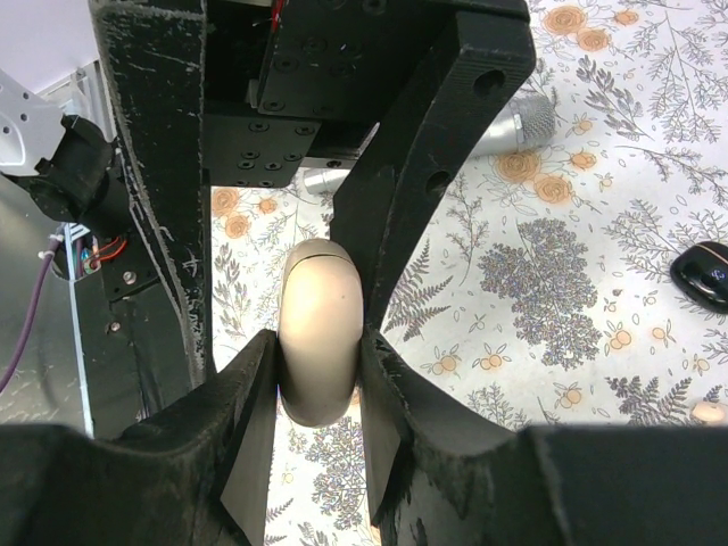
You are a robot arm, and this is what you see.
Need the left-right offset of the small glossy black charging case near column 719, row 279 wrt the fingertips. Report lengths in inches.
right 11.3
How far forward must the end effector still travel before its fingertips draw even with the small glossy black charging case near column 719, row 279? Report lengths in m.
0.143
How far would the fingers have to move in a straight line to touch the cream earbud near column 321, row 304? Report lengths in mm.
24
